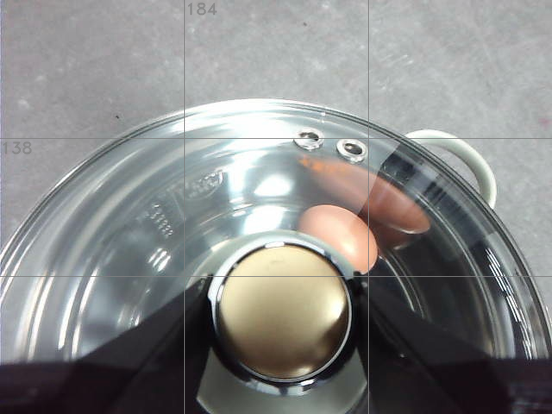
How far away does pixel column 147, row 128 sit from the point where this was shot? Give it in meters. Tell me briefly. 0.193 m.
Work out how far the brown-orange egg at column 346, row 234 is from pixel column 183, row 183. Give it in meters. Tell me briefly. They're about 0.096 m apart.
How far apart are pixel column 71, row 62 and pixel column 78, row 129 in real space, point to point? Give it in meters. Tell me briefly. Around 0.084 m, point to point.
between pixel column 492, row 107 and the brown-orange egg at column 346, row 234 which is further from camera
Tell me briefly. That's pixel column 492, row 107.
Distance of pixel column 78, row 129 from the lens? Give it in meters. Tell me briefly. Its depth is about 0.370 m.
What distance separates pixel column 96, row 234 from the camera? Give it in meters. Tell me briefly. The depth is 0.186 m.
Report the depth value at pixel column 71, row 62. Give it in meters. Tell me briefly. Roughly 0.400 m from the viewpoint.
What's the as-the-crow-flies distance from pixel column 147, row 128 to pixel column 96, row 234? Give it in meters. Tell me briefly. Around 0.057 m.
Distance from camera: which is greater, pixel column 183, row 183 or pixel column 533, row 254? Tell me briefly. Pixel column 533, row 254, it's more distant.
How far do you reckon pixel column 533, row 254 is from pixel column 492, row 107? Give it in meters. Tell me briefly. Roughly 0.159 m.
